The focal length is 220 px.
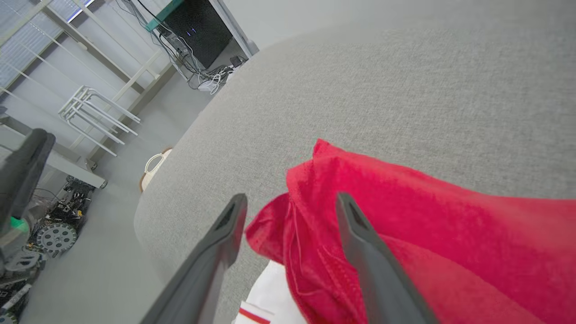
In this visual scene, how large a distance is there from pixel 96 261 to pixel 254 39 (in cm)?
154.0

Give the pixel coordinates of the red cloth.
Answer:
(404, 216)

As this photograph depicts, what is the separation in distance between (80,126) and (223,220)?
293.8 cm

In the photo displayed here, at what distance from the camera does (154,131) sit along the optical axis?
1.918 metres

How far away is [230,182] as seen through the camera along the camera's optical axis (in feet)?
0.875

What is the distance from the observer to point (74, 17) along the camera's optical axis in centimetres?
195.5

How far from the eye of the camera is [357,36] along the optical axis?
0.305m

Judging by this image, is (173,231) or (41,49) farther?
(41,49)

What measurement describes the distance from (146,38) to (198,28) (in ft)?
3.419

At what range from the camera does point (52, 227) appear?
1.580 m

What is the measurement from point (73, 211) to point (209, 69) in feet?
5.383

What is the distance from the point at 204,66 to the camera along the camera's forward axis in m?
1.818

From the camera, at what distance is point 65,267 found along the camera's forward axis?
151.3 centimetres

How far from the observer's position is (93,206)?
180.5cm

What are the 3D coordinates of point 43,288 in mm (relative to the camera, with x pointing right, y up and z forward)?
(-1776, -807, 1521)

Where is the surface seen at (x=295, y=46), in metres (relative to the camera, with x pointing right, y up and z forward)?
(0.015, 0.248, 0.415)

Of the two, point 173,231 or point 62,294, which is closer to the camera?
point 173,231

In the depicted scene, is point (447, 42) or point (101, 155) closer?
point (447, 42)
